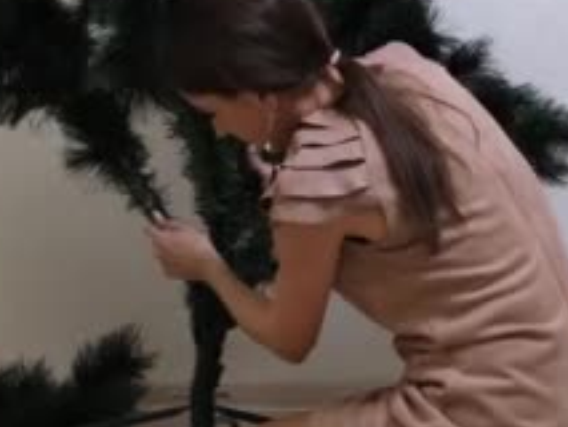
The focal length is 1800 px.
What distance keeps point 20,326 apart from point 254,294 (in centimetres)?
82

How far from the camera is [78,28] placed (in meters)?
2.13

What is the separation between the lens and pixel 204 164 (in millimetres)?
2129

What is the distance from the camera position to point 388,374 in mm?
2714

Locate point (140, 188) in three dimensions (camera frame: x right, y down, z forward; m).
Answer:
(-0.18, -0.03, 2.20)

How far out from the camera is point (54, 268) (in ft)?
8.96

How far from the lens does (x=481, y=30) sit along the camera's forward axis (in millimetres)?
2677

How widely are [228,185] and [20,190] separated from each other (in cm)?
67

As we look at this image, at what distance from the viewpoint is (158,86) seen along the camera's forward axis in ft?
6.89

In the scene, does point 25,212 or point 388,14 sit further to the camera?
point 25,212

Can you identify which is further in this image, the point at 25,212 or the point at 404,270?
the point at 25,212

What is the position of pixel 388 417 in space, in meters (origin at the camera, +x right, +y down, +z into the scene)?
(0.11, 0.22, 1.98)

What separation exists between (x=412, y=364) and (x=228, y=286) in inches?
8.8

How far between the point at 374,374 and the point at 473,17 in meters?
0.55

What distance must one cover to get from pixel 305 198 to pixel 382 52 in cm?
27

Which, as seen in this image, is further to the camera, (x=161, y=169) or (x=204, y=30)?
(x=161, y=169)

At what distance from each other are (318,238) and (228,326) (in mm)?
331

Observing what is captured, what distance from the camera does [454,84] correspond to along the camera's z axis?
6.73 ft

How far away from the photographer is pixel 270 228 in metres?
2.13

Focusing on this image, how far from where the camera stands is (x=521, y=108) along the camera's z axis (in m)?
2.18

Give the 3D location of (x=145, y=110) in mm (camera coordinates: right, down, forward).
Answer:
(-170, -126, 2202)
